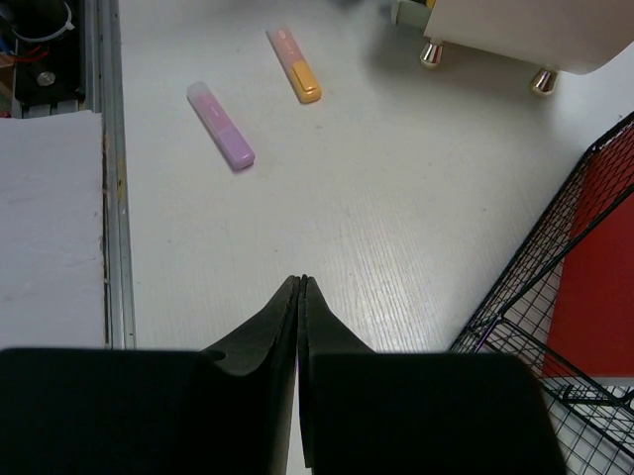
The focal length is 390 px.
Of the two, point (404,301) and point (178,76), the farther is point (178,76).
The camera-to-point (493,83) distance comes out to 43.5 centimetres.
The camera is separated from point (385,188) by 38.7 centimetres.
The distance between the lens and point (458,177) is 39.3 centimetres.
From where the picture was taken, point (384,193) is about 38.6 centimetres away.
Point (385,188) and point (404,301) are 11.4 centimetres apart.
